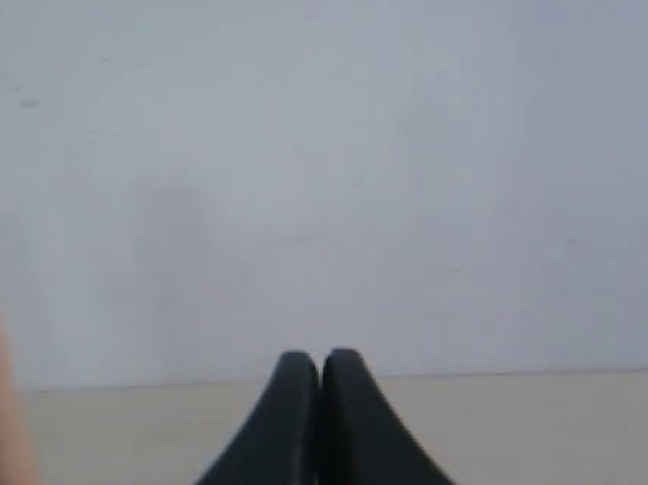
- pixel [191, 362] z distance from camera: 78.3 cm
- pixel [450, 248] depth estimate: 67.8 cm
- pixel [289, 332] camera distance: 74.5 cm
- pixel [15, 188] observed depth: 77.6 cm
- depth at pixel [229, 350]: 76.8 cm
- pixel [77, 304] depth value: 79.7 cm
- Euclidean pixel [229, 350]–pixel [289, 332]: 7.0 cm
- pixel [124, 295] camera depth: 78.0 cm
